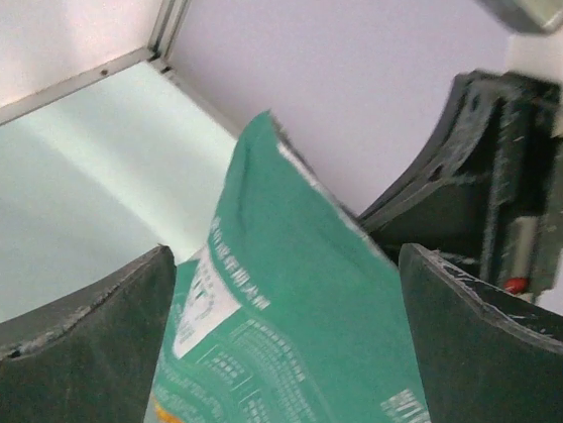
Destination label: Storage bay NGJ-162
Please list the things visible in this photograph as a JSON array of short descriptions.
["crumpled green flexible item with a white patch", "two dark gripper fingers", "black mechanical-looking object", "pale flat surface with a raised edge"]
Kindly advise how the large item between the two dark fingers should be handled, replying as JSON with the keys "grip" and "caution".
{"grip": "Hold it gently by a loose fold or edge", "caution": "It appears thin and flexible, so avoid pulling sharply or letting it snag"}
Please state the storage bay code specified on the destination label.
NGJ-162
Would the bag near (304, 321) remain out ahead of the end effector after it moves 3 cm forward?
No
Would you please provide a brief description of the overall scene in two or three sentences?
A creased green item, which resembles a bag or a piece of fabric, occupies the centre of the view between two dark gripper fingers. A black mechanical-looking object stands at the right, partly out of focus. The background consists of pale, plain surfaces, one of which has a raised edge.
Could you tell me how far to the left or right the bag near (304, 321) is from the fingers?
Right: 1.0 cm
